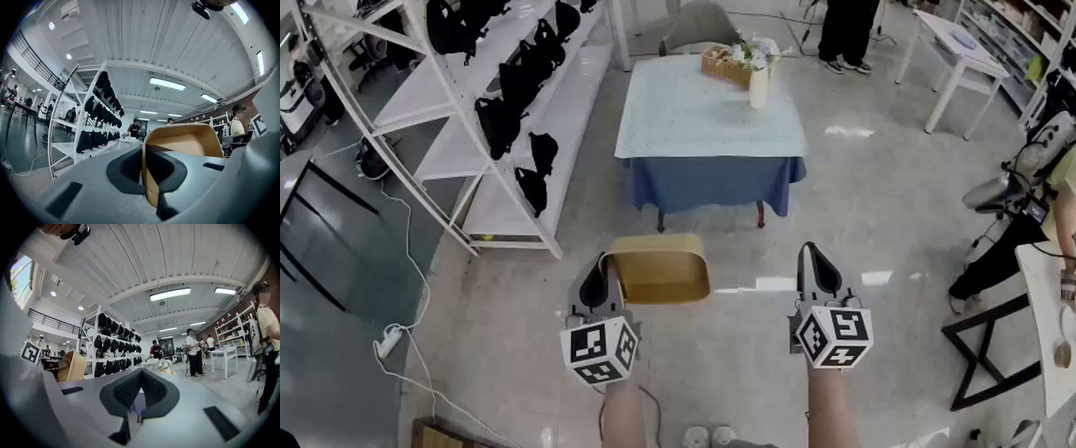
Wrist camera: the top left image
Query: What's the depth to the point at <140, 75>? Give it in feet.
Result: 6.9 ft
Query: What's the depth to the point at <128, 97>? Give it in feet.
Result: 10.8 ft
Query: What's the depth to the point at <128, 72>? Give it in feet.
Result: 6.5 ft
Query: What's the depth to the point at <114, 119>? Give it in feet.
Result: 4.8 ft
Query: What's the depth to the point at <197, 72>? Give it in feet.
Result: 5.0 ft
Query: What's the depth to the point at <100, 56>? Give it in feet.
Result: 4.0 ft
